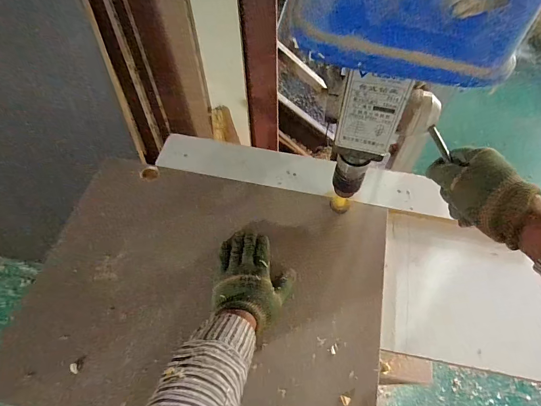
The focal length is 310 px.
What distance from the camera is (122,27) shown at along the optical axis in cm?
85.5

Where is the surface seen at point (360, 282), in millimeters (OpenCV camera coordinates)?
(161, 143, 541)

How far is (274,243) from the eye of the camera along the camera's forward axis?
0.58 m

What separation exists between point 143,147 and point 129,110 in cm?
10.9

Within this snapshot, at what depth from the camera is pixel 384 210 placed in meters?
0.61

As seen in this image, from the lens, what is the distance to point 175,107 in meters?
1.05

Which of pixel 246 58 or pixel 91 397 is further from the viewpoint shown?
pixel 246 58

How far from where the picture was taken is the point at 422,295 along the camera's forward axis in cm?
54.8

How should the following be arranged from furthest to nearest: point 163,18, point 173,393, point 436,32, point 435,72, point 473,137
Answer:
point 473,137 → point 163,18 → point 173,393 → point 435,72 → point 436,32

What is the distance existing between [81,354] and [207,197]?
1.112ft

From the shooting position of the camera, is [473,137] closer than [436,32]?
No

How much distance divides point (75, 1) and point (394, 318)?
905mm

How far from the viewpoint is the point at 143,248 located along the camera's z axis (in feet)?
1.96

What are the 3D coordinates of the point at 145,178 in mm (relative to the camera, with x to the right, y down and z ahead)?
(-254, -47, 672)

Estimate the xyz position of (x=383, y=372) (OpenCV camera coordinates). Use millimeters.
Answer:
(244, 367, 640)

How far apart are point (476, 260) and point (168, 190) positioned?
2.061 feet

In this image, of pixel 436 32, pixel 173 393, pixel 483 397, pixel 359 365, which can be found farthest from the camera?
pixel 483 397

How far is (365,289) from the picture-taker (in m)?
0.54

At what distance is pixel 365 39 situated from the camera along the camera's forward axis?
0.811 feet

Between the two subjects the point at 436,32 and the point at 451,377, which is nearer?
the point at 436,32

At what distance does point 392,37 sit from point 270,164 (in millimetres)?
445

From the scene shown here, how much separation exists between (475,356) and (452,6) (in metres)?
0.54

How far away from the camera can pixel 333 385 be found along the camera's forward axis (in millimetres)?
462
